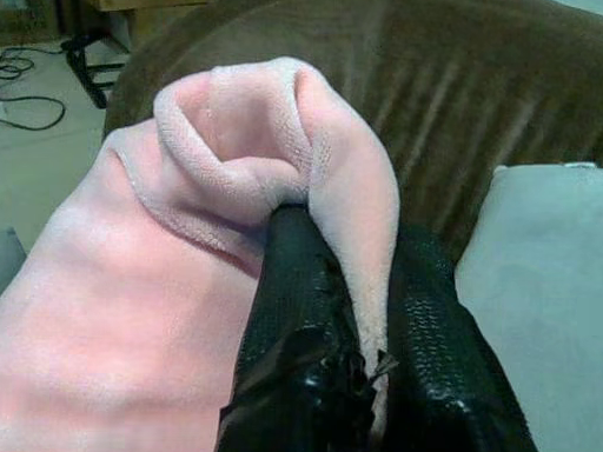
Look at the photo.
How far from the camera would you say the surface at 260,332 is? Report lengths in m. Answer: 0.061 m
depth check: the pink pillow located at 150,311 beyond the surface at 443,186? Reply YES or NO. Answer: NO
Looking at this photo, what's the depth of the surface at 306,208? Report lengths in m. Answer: 0.090 m
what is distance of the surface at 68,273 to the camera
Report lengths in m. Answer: 0.111 m
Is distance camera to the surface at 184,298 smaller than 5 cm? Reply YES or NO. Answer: NO
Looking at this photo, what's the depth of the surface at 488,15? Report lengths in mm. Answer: 565 mm
